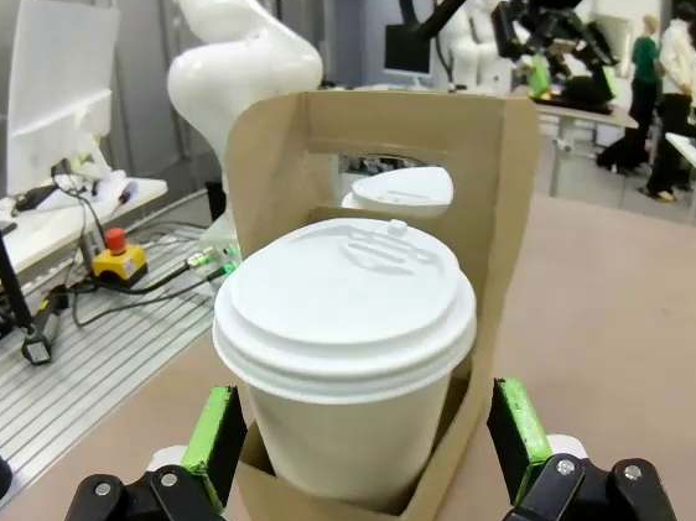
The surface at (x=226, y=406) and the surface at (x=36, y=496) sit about 25.0 cm from each other.
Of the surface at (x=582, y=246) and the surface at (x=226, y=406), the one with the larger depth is the surface at (x=582, y=246).
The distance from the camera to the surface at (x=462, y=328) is 12.0 cm.
